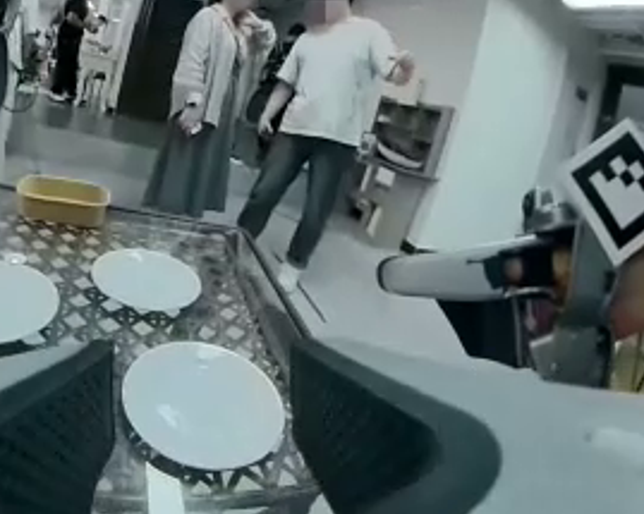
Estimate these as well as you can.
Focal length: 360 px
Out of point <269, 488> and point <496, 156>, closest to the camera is point <269, 488>.
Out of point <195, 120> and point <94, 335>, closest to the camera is point <94, 335>.
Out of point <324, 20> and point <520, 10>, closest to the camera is point <324, 20>.
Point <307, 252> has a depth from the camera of 2.0 m.
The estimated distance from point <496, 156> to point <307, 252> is 2.3 m.
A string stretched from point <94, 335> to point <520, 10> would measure 3.9 m.
